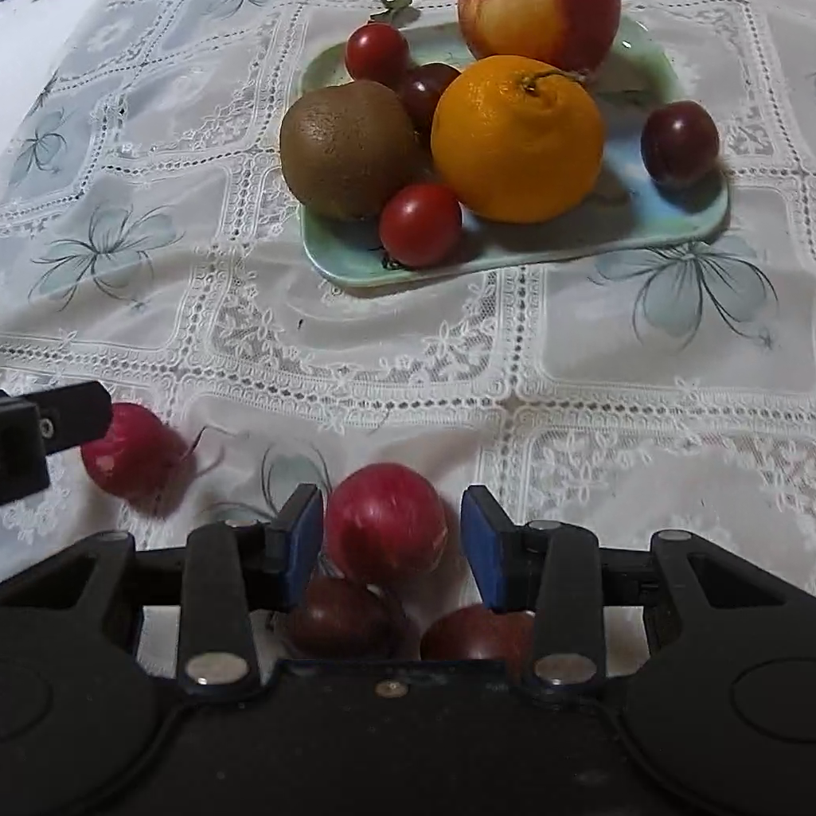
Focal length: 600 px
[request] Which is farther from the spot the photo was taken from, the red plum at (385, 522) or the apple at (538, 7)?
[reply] That would be the apple.
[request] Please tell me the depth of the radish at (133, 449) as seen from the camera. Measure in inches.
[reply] 8 inches.
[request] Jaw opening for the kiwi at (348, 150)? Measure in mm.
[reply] It's about 58 millimetres across.
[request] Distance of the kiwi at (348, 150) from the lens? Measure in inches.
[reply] It's 9 inches away.
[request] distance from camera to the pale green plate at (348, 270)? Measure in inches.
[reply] Somewhere near 10 inches.
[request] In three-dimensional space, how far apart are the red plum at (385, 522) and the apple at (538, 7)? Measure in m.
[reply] approx 0.20 metres
